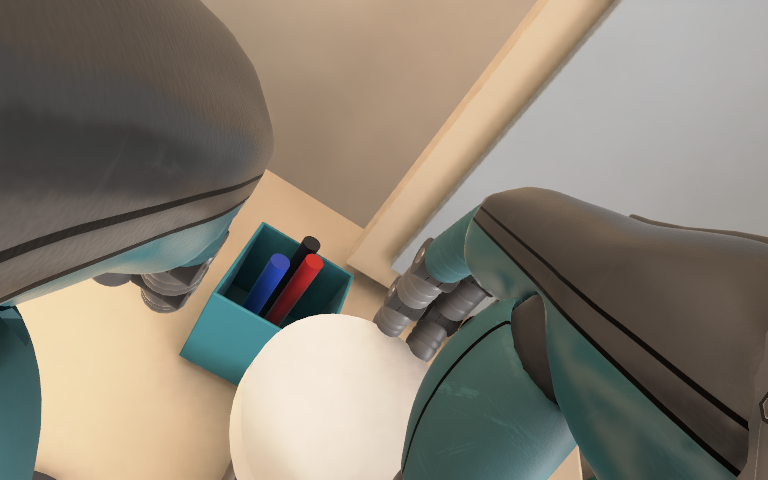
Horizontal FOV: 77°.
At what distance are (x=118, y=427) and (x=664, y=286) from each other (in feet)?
1.307

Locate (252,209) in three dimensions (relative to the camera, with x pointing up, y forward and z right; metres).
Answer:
(0.036, 0.580, -0.157)

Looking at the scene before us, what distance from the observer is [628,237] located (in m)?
0.079

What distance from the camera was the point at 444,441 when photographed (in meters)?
0.090

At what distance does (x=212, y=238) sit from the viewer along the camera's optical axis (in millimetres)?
61

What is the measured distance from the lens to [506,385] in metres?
0.084

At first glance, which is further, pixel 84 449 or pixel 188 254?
pixel 84 449

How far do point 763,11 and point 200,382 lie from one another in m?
0.507

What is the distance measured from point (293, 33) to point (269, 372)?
83.0 cm

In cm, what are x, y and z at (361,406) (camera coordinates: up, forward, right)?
(-6.0, 17.5, -0.8)

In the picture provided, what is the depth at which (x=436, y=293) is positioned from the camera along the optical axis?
0.185 meters

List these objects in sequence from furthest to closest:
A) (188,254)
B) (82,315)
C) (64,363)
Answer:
(82,315) > (64,363) > (188,254)

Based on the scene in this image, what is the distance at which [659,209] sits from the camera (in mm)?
435

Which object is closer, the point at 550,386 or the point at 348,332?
the point at 550,386

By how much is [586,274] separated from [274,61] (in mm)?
930

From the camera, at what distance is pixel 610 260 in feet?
0.246

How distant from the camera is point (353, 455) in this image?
0.530ft

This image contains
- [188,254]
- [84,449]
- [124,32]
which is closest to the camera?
[124,32]

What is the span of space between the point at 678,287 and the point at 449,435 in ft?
0.156

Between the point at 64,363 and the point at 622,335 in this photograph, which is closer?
the point at 622,335

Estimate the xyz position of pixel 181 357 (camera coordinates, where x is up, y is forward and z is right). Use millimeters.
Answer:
(-101, 418, -174)

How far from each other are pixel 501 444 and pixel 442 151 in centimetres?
39.4

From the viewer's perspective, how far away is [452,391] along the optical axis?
0.295 feet
